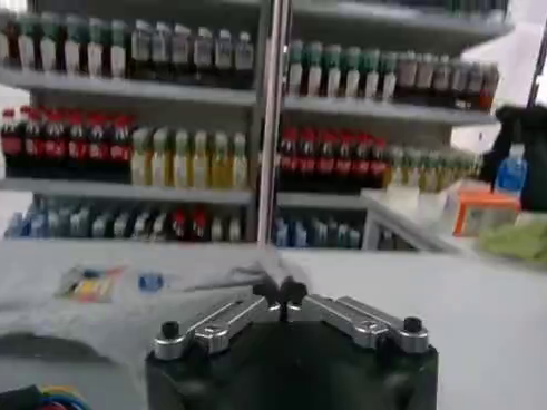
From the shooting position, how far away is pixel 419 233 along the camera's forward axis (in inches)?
35.43

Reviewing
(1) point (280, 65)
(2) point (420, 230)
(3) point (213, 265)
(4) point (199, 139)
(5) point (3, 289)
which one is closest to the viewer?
(5) point (3, 289)

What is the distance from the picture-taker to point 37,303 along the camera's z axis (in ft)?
1.349

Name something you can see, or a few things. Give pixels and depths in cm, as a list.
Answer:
- cloth (78, 302): 42.0 cm

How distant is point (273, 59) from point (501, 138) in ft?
2.664

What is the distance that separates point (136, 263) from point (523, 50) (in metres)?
2.319

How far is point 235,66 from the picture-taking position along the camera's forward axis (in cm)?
132.6

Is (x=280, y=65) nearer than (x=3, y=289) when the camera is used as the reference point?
No

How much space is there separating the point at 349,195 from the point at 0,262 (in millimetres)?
1137

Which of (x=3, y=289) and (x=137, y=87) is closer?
(x=3, y=289)

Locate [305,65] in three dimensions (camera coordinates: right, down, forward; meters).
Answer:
(0.118, -0.512, 1.361)

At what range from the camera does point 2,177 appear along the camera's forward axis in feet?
4.167

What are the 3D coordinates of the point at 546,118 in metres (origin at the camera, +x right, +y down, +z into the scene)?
(0.947, -0.299, 1.278)

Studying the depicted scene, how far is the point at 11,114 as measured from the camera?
1272mm

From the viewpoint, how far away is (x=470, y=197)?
83.4 cm

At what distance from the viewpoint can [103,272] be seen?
50.3cm

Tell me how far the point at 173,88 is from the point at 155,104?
13.85 inches

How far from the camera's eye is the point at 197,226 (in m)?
1.393
